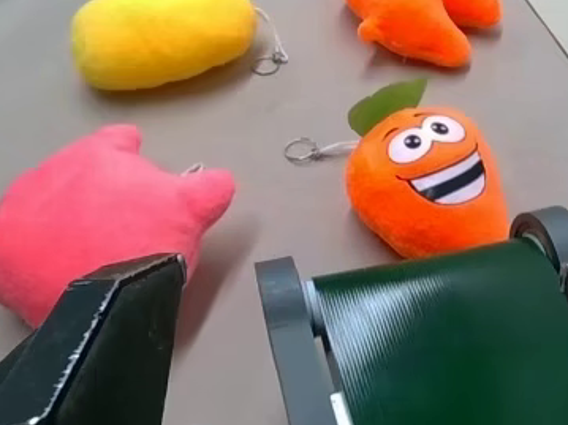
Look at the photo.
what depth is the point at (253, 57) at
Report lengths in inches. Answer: 15.5 in
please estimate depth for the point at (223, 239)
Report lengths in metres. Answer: 0.299 m
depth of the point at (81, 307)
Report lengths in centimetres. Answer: 7.1 cm
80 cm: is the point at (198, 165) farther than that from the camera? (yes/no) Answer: No
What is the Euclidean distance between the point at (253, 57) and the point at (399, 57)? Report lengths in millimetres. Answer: 90 mm
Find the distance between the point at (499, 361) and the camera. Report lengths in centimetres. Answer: 18.3 cm
